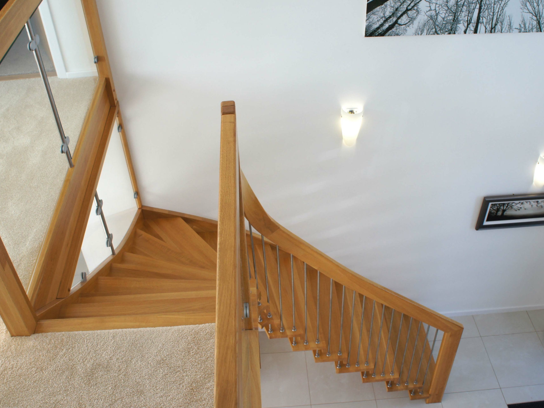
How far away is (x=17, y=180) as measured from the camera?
6.87 ft

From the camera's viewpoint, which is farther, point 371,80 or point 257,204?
point 371,80

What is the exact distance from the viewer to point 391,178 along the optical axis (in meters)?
4.25

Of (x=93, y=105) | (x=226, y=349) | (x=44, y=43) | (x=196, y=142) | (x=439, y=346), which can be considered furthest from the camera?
(x=439, y=346)

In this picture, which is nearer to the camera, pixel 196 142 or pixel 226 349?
pixel 226 349

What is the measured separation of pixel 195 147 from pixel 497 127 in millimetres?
2597

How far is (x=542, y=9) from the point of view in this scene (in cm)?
347

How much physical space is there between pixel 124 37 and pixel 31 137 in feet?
4.77

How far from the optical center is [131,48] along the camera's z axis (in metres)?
3.44

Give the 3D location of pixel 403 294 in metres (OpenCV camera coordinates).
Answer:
(1.46, 1.01, 5.19)

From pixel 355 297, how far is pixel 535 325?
262 cm

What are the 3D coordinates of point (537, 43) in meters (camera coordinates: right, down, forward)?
(2.06, -1.24, 3.62)

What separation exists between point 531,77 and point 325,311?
253 centimetres

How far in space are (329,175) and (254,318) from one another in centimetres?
229

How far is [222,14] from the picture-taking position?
334cm

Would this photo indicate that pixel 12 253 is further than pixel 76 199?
No

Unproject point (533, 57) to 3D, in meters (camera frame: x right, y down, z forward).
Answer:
(2.06, -1.16, 3.68)

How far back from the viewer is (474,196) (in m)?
4.44

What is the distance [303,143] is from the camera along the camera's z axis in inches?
157

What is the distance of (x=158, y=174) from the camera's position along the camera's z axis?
13.5 feet

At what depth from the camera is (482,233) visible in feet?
15.5

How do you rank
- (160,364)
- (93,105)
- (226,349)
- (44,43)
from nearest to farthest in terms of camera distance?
(226,349) → (160,364) → (44,43) → (93,105)

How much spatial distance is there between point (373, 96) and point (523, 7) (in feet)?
4.02
